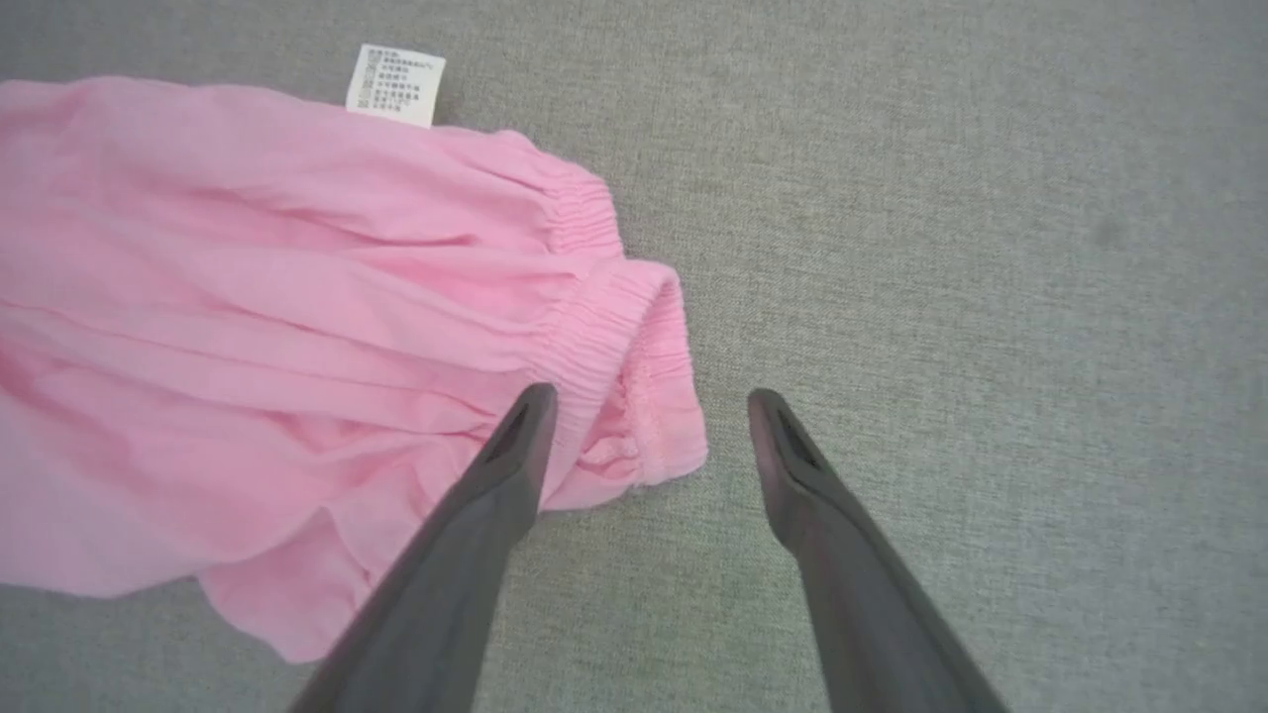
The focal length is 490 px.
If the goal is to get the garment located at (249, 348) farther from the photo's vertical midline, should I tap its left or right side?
Right
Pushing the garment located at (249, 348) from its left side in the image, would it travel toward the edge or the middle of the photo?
The middle
